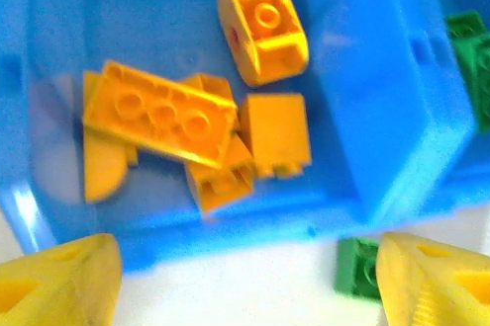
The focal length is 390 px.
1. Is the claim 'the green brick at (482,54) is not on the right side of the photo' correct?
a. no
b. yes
a.
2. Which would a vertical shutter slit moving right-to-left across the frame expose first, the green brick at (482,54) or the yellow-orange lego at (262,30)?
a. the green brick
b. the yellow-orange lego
a.
